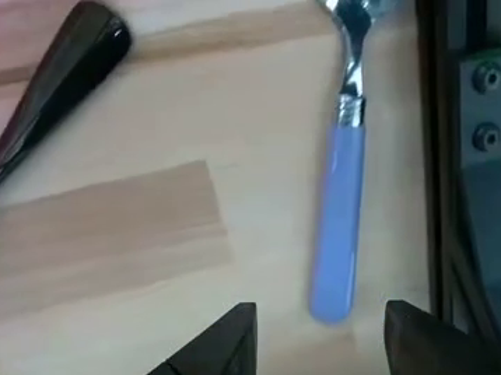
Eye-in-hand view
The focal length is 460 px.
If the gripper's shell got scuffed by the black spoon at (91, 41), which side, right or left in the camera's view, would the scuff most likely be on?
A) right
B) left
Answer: B) left
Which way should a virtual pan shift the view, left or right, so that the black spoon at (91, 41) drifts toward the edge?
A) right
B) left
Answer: A) right
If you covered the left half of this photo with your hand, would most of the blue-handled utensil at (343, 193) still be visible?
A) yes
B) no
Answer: A) yes
